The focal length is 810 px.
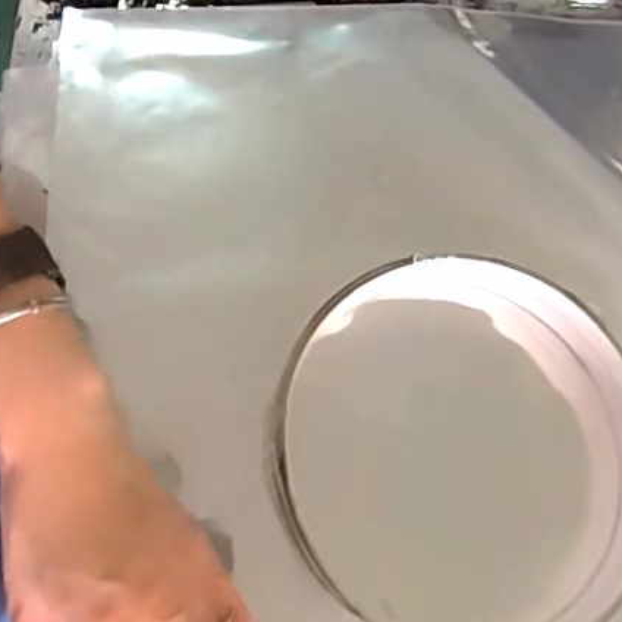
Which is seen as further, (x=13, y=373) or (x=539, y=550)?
(x=539, y=550)

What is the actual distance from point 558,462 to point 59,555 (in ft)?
0.800

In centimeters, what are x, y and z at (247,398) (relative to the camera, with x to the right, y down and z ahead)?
(-3.5, 4.4, 44.9)

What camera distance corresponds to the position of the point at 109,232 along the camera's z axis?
473mm

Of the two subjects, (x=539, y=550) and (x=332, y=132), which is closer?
(x=539, y=550)

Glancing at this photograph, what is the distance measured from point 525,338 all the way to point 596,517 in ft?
0.291

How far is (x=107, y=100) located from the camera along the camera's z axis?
0.492m

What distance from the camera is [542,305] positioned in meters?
0.443

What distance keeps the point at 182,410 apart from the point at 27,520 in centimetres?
11.7

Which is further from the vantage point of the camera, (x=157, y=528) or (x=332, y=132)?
(x=332, y=132)

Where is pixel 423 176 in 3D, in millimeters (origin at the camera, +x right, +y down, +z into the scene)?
(67, -82, 490)

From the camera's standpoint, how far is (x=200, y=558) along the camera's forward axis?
0.365 m

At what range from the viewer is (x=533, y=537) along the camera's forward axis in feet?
1.424

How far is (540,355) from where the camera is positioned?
1.471ft

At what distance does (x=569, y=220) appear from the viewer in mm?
481

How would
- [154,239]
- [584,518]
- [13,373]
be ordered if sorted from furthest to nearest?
[154,239]
[584,518]
[13,373]

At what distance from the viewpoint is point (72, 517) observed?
0.346 m

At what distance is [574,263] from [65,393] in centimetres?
29.0

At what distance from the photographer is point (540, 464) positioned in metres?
0.442

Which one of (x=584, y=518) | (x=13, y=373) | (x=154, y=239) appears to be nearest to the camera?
(x=13, y=373)

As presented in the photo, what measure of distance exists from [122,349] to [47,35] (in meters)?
0.225

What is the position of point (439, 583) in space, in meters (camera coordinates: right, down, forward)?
(0.061, 0.128, 0.435)

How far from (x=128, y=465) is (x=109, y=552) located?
0.115ft
